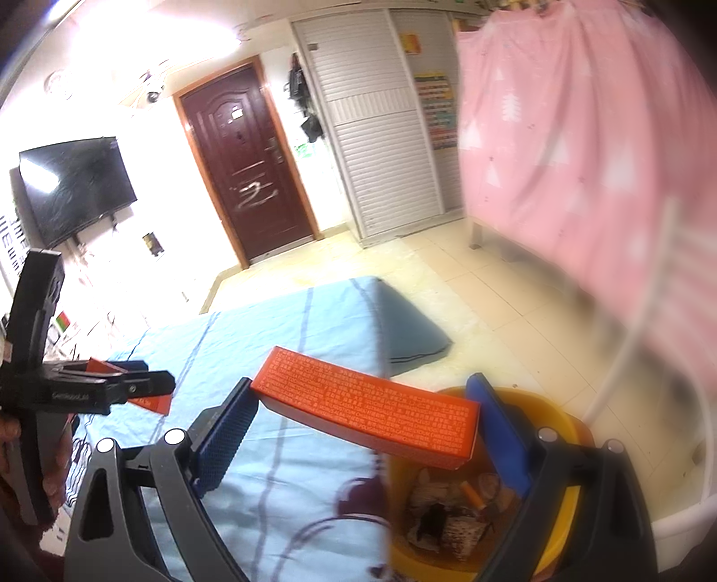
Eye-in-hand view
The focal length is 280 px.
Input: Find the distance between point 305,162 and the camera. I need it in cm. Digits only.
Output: 230
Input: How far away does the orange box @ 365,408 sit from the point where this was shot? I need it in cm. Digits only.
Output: 10
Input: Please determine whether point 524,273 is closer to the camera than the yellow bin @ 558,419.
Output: Nope
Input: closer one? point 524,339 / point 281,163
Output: point 524,339
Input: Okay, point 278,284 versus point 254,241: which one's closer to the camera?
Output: point 278,284
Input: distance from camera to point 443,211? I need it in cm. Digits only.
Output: 222
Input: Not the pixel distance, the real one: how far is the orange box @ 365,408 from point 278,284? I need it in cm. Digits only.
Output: 219
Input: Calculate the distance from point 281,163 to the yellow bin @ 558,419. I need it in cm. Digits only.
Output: 271
